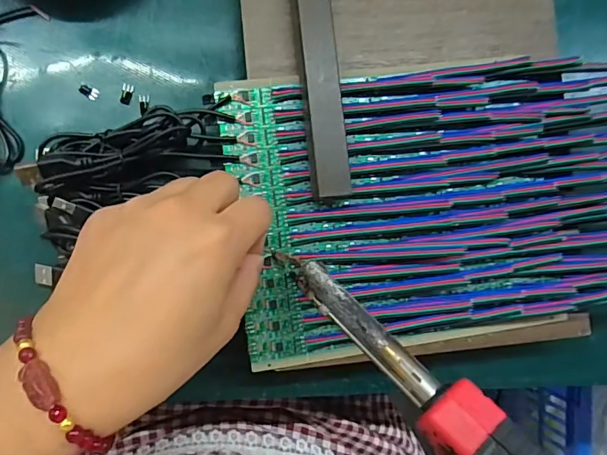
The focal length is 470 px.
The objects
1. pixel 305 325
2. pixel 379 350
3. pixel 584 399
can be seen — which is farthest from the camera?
pixel 584 399

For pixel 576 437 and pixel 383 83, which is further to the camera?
pixel 576 437

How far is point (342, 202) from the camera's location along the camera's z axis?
0.908ft

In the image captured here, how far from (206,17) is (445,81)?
0.509ft

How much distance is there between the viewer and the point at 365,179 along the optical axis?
28.0cm

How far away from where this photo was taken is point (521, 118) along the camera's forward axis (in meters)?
0.293

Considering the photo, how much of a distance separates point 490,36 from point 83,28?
25.5 cm

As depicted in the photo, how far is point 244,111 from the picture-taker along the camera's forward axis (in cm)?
26.7

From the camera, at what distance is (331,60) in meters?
0.262

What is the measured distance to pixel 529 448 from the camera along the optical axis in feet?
0.629

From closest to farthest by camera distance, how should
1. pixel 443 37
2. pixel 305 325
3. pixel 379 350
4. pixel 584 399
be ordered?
1. pixel 379 350
2. pixel 305 325
3. pixel 443 37
4. pixel 584 399

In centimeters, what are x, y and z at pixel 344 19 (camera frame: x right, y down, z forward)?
(2.5, -12.5, 28.4)

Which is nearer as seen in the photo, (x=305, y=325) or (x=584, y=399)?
(x=305, y=325)

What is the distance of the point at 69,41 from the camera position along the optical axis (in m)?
0.279

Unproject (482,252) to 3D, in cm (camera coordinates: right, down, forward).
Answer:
(10.5, 1.5, 28.5)

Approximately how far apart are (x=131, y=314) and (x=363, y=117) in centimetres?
17.6

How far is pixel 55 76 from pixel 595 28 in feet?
1.224

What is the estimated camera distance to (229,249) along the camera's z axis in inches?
7.60

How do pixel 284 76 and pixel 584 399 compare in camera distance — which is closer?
pixel 284 76

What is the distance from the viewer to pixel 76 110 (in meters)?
0.278

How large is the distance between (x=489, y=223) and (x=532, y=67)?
10.0 cm

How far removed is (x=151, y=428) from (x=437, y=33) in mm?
344

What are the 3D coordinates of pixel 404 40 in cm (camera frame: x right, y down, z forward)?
(6.1, -11.4, 29.1)
